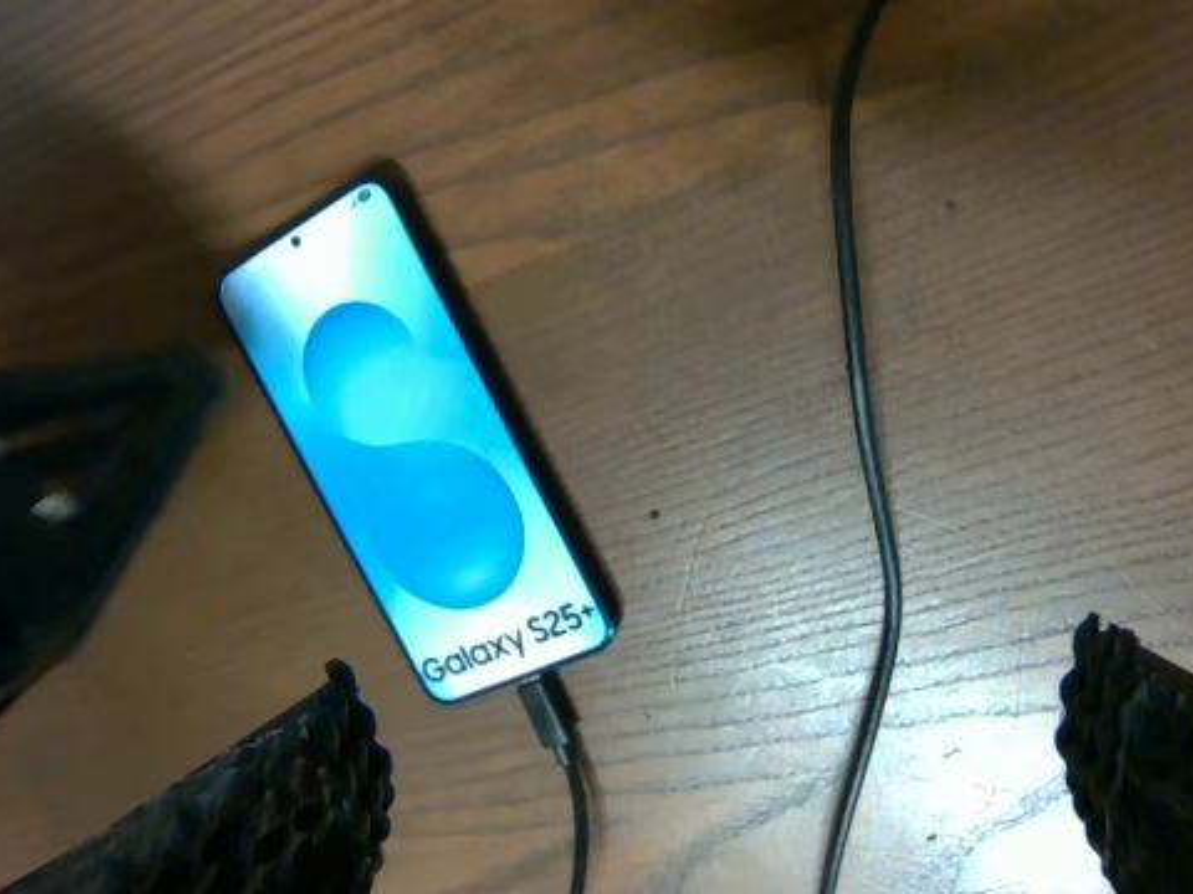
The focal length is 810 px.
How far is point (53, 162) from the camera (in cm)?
26.7
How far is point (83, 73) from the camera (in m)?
0.258
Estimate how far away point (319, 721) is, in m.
0.083
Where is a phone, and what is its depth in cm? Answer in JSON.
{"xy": [374, 363], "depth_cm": 24.6}
